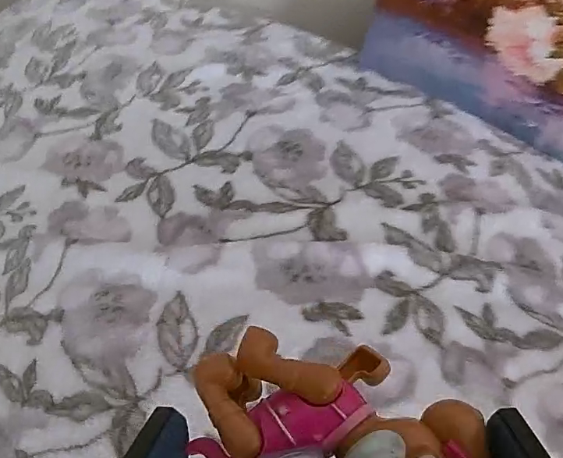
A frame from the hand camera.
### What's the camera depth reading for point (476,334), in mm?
290 millimeters

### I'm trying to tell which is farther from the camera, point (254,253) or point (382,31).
point (382,31)

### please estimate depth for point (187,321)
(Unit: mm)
284 millimeters

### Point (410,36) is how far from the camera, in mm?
436 millimeters

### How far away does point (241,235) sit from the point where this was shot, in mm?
328 millimeters

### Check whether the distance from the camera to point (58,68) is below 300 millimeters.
no

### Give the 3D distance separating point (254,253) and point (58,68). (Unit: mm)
326 millimeters

